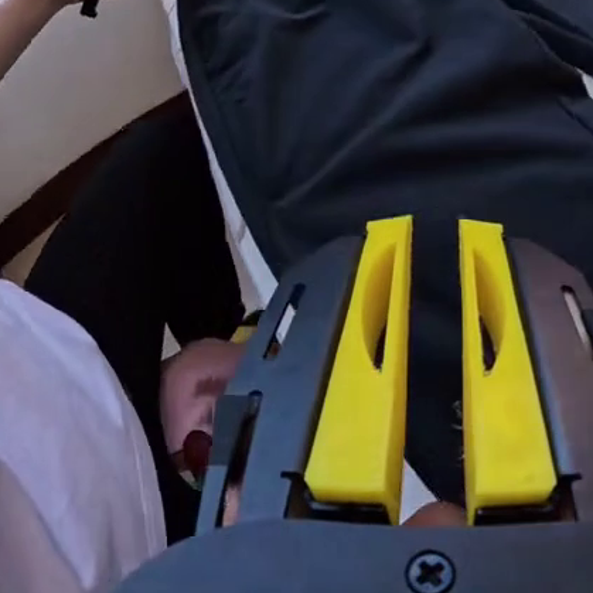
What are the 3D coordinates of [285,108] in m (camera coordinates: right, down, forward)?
(-0.018, -0.160, 0.327)

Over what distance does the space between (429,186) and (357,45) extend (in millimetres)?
187

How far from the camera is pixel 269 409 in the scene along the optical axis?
0.256 feet

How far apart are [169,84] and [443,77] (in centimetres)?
133.9

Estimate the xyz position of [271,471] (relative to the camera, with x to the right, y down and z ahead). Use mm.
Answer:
(-6, 31, 69)

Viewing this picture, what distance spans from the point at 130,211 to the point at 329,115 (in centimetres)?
31.9

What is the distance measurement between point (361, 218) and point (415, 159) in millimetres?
56

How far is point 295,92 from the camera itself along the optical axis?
1.082 feet

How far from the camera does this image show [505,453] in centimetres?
5.9

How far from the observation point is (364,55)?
12.32 inches

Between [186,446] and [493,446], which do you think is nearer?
[493,446]

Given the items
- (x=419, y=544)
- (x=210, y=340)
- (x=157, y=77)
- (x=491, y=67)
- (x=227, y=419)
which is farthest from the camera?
(x=157, y=77)

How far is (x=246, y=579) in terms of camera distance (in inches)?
2.00

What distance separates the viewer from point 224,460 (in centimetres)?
7.4

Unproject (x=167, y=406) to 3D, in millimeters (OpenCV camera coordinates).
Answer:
(-164, 132, 486)

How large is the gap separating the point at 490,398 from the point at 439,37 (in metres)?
0.334

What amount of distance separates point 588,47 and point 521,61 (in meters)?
0.076

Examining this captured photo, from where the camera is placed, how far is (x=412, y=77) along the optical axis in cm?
27.6

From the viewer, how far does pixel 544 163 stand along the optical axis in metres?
0.205

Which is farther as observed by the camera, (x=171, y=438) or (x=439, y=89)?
(x=171, y=438)

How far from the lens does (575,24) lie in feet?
0.796

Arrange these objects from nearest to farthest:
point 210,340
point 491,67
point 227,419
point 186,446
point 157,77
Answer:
point 227,419
point 491,67
point 186,446
point 210,340
point 157,77

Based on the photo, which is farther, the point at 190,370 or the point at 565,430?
the point at 190,370
